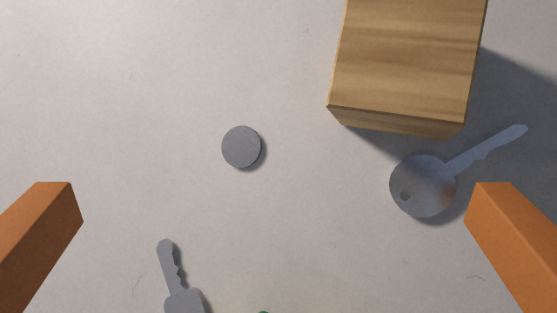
1. Please report how much more distance separates the camera from pixel (42, 73) than from the key @ (439, 176).
6.3 centimeters.
2. For this image, determine the depth of pixel (352, 266).
14.7 centimeters.
3. Say the depth of the block @ (406, 65).
10.8 centimeters.
